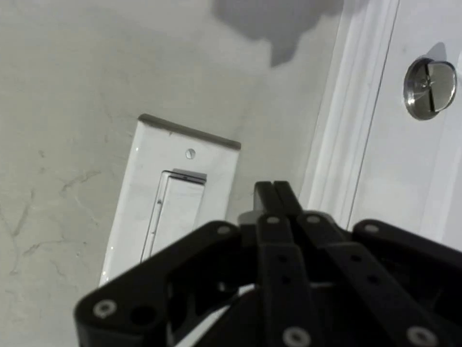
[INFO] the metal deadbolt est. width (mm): 57
